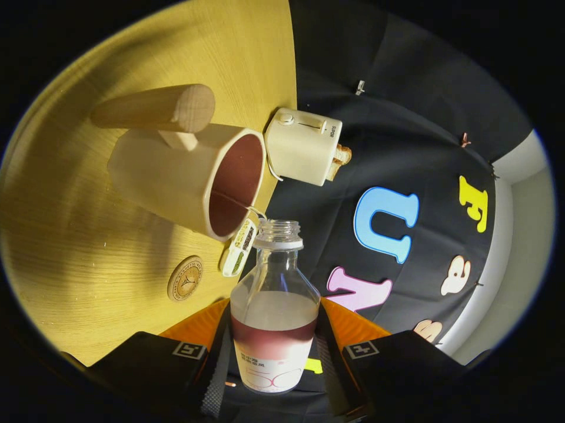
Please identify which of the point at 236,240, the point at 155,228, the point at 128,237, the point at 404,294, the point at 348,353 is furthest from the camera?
the point at 404,294

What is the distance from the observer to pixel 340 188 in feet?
2.433

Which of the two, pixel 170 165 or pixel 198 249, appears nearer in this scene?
pixel 170 165

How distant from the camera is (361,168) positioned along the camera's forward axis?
75.5 centimetres

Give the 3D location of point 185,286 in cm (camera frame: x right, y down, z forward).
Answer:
(-14.2, 12.5, 23.7)

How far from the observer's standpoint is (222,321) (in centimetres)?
9.6

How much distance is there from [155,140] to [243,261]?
0.401 m

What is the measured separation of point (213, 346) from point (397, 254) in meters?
0.800

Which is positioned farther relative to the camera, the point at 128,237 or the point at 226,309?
the point at 128,237

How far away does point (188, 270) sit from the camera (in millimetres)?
240

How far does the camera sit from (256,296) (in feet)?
0.334

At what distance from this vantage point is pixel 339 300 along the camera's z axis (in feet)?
2.140

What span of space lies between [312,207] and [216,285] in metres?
0.487

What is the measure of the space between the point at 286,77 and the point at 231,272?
0.588m

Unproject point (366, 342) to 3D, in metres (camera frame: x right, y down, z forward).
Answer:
(0.041, 0.071, 0.064)

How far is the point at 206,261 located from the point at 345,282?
567mm

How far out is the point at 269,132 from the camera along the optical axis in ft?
1.214

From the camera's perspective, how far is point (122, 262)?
0.431ft

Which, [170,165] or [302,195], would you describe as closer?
[170,165]

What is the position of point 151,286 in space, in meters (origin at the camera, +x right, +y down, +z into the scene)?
(-0.154, 0.100, 0.172)

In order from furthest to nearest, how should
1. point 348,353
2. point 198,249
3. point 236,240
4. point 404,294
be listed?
point 404,294, point 236,240, point 198,249, point 348,353

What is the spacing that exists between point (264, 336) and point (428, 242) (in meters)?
0.891

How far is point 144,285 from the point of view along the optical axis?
160 mm
